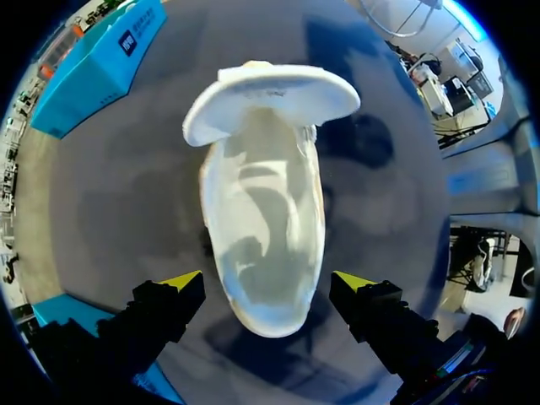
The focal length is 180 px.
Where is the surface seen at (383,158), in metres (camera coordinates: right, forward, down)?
(0.179, 0.229, -0.076)

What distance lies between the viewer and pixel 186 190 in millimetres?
209

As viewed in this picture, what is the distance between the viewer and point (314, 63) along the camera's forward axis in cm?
23.2

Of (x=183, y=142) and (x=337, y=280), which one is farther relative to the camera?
(x=183, y=142)

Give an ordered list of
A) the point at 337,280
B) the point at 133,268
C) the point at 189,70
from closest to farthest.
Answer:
the point at 337,280 → the point at 133,268 → the point at 189,70

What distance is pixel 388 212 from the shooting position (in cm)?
22.4

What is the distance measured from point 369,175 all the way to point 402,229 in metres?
0.105

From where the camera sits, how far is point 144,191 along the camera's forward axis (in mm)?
205

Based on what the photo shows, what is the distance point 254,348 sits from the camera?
20.1cm

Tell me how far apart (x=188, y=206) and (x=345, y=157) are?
8.58 inches

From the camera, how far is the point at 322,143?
223mm

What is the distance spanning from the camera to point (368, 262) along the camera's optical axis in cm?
21.8

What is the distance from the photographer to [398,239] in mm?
224

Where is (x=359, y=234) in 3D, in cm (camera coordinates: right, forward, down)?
(12.5, 21.9, 3.7)

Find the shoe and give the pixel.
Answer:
[263,229]

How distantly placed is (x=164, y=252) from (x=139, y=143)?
6.64 inches

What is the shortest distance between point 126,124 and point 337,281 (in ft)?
1.156

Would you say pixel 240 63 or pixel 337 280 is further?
pixel 240 63
